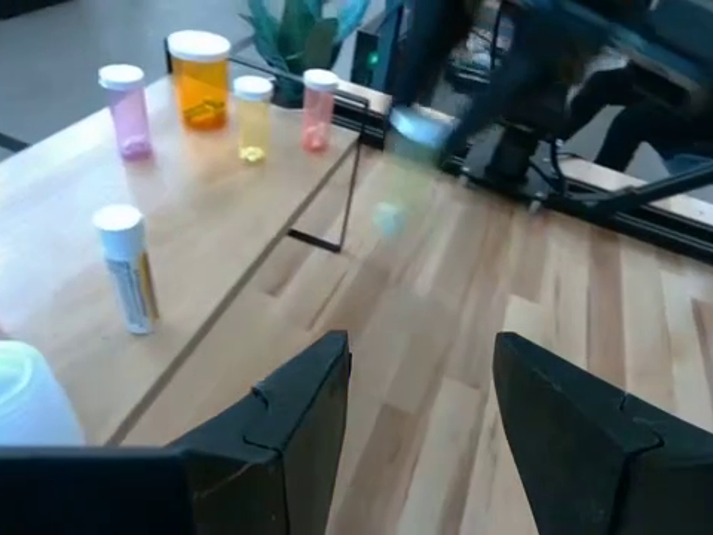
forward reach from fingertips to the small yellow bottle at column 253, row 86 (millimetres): 281
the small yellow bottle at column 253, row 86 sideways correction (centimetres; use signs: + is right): -10.9
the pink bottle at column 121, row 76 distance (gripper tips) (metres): 0.328
